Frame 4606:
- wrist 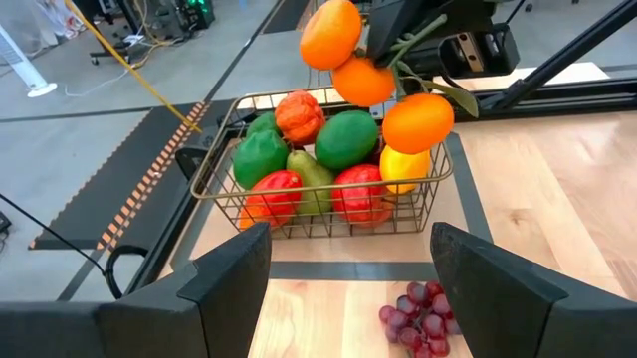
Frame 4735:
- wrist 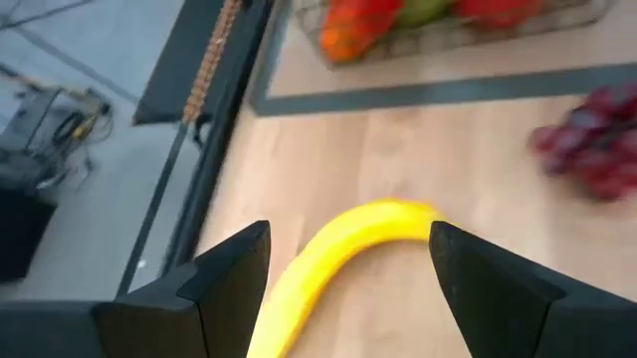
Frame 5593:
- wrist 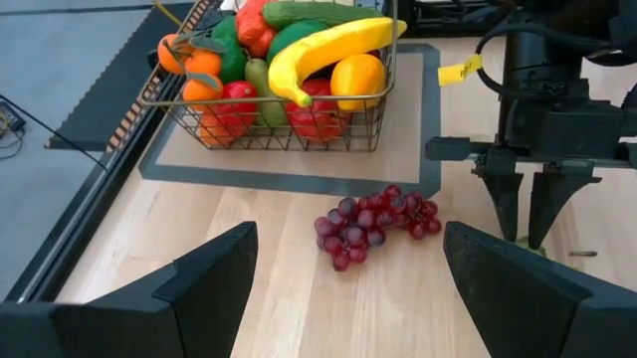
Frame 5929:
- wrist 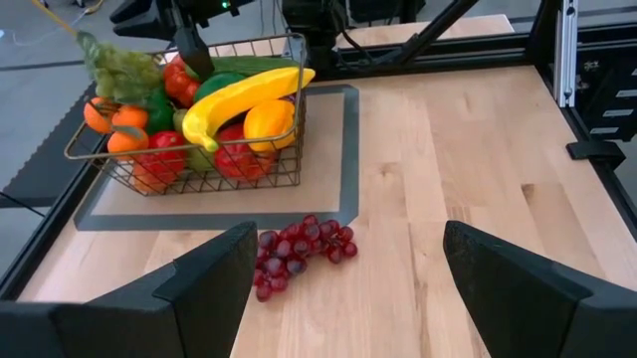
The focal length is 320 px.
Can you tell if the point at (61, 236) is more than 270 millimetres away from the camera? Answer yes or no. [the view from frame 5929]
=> yes
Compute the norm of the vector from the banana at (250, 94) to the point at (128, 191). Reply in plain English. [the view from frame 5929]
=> It's about 261 millimetres.
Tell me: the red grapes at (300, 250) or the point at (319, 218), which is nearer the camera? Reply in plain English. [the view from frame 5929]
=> The red grapes at (300, 250) is nearer the lens.
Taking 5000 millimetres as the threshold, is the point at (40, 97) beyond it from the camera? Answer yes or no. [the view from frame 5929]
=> no
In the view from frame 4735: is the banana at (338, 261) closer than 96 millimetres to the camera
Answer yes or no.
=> no
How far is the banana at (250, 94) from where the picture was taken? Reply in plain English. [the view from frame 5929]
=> 386 millimetres or so.
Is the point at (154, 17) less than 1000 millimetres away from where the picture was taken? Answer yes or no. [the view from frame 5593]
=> no
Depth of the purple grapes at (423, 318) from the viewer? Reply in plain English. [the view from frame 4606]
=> 302 millimetres, roughly.
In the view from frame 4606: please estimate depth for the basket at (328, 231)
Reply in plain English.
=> 429 millimetres from the camera.
